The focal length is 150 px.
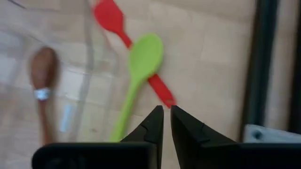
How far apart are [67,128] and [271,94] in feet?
0.966

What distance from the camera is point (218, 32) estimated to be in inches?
9.21

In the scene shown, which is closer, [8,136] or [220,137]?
[220,137]

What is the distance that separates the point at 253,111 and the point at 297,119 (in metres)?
0.050

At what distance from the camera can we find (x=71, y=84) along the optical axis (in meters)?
0.243

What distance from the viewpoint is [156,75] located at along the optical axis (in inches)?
8.86

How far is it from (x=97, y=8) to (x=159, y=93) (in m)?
0.189

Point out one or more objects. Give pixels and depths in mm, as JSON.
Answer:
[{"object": "green spoon", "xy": [141, 66], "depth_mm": 218}, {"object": "brown spoon", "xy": [42, 70], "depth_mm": 241}, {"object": "red spatula", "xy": [123, 30], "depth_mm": 251}]

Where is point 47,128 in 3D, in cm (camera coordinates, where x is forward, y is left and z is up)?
(23.2, 16.1, -6.8)

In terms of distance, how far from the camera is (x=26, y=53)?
0.266 meters

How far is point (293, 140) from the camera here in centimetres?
17.8

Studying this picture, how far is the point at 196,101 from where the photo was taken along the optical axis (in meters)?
0.217

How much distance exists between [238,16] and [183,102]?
16.1cm

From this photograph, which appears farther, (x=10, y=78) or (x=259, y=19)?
(x=10, y=78)

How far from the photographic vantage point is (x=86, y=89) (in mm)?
239

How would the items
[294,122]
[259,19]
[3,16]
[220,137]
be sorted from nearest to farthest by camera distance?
[220,137], [294,122], [259,19], [3,16]

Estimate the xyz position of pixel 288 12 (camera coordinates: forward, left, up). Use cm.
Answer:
(21.8, -20.0, 10.6)

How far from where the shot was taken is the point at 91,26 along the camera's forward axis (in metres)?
0.261
